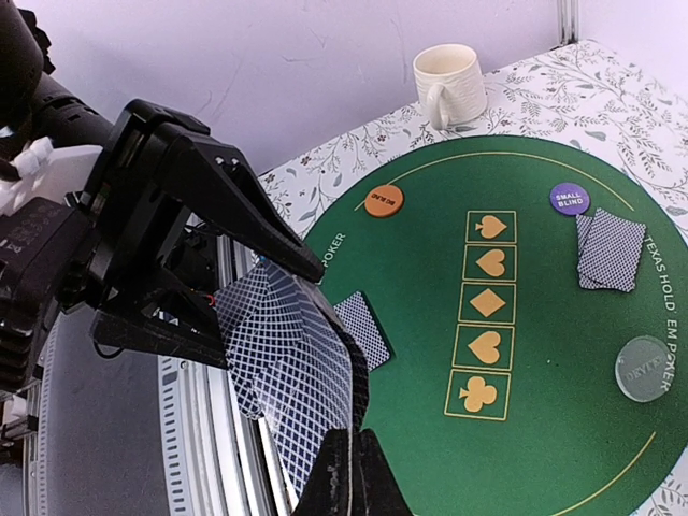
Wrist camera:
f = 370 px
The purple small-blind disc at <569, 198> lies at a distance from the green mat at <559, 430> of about 247 mm.
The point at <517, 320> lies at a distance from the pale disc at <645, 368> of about 135 mm.
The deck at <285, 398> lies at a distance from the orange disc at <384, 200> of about 353 mm.
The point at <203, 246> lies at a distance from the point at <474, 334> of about 396 mm.
